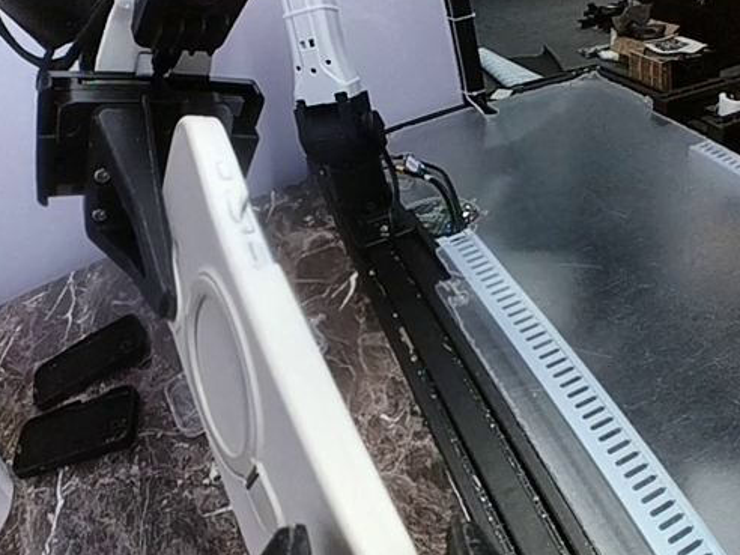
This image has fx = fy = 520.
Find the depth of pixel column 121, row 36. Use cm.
Approximately 17.4cm

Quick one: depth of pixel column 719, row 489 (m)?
Approximately 0.256m

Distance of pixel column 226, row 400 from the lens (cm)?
Approximately 12.8cm

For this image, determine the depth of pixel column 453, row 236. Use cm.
Approximately 54.0cm

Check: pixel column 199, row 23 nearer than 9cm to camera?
No

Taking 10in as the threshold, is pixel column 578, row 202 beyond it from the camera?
Yes

